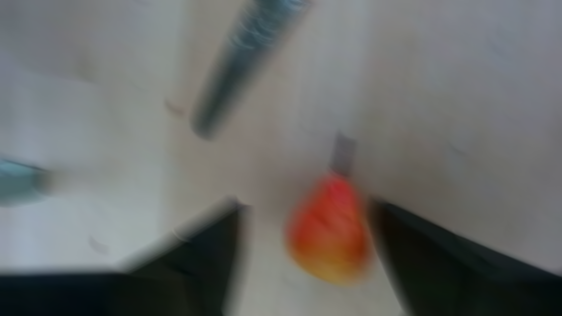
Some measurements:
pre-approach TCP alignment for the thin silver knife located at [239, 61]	1.1 inches left; 2.1 inches up
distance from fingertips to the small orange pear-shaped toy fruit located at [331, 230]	0.9 inches
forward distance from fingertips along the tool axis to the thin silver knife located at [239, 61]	0.8 inches
